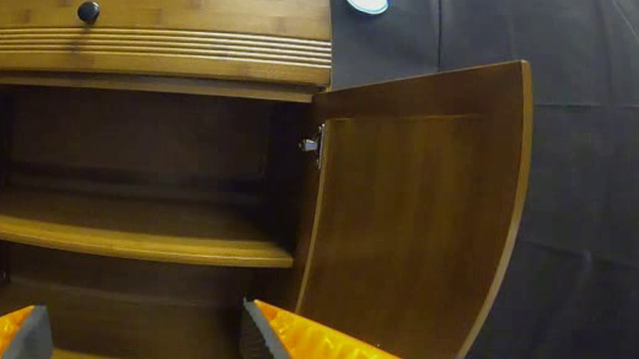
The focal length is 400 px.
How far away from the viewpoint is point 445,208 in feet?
0.871

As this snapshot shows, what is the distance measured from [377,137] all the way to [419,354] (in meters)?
0.202

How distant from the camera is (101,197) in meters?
0.665

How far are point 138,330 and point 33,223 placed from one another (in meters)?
0.379

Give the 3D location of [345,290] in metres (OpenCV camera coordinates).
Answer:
(0.033, 0.120, 0.377)

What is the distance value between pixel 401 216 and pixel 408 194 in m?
0.021

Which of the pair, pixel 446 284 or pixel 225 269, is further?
pixel 225 269

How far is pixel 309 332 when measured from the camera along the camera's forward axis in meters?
0.131

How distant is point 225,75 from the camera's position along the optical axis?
0.401 m

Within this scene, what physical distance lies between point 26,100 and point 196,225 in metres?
0.476

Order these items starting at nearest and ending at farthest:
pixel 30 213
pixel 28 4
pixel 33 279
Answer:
pixel 28 4 < pixel 30 213 < pixel 33 279

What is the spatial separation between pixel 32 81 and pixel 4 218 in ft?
0.752

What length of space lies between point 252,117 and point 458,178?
62.7cm

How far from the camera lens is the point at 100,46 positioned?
35.0 cm

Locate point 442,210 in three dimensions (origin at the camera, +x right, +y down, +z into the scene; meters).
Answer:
(0.088, 0.025, 0.267)

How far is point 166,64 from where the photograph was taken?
37.8cm

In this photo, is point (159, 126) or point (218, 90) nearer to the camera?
point (218, 90)

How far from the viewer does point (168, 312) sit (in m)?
0.782

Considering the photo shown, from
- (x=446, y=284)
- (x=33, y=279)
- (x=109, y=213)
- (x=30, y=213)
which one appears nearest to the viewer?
(x=446, y=284)

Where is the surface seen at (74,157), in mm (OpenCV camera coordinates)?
(-488, -42, 679)

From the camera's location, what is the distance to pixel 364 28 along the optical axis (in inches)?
41.62

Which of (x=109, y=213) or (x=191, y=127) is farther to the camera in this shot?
(x=191, y=127)

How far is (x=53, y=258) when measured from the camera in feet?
2.320
